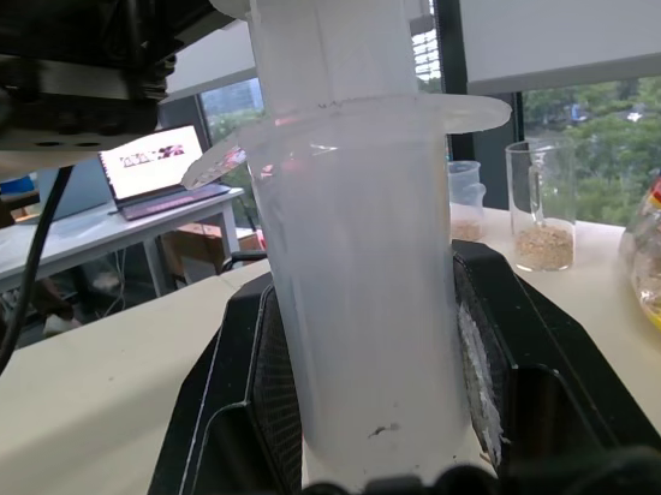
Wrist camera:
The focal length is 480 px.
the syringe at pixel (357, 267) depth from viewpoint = 7.4 cm
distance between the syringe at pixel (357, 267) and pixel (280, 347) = 2.0 cm
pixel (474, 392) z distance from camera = 7.9 cm
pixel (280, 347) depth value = 8.2 cm
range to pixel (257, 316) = 7.9 cm
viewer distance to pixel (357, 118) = 7.0 cm
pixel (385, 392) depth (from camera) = 7.9 cm
